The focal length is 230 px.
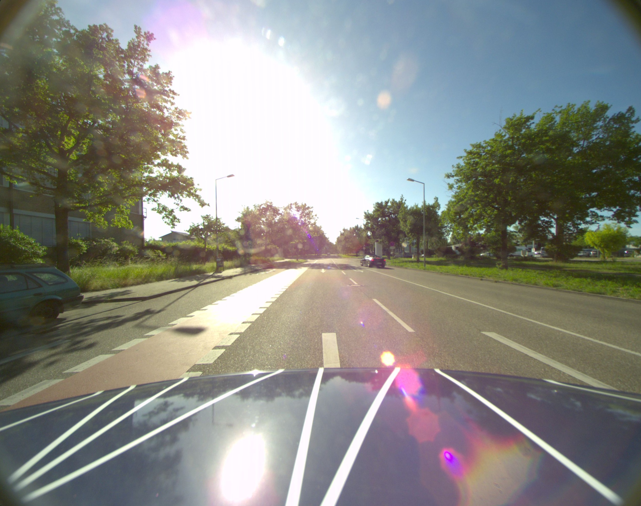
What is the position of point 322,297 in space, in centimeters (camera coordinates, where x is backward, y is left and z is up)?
(-841, -3, -158)

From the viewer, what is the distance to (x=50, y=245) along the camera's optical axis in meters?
16.7

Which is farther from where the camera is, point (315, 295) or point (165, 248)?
point (165, 248)

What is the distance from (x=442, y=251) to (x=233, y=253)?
116 ft

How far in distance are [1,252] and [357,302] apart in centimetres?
1596

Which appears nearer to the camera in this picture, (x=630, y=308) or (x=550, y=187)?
(x=630, y=308)

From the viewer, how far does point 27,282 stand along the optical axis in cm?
528

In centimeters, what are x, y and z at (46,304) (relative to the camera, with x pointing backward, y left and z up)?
(-548, 670, -120)

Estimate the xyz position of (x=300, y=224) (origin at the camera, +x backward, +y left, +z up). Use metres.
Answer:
(-37.93, 3.67, 5.13)

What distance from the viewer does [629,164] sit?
14195 millimetres

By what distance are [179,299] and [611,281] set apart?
19.4m

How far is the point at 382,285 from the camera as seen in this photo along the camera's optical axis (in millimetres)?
11466

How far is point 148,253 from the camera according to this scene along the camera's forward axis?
23.1 metres

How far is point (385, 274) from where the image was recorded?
17.5 meters

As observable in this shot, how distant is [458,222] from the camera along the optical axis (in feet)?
55.2

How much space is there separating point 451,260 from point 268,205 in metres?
32.6

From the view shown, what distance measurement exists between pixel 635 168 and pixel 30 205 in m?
41.8

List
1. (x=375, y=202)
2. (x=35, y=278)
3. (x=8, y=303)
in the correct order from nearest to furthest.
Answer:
(x=8, y=303)
(x=35, y=278)
(x=375, y=202)

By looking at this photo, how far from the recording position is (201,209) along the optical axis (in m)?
15.7

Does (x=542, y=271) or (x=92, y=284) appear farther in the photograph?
(x=542, y=271)

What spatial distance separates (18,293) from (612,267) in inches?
1161

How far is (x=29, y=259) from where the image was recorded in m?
10.6

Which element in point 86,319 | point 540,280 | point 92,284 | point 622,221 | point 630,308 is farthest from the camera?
point 622,221
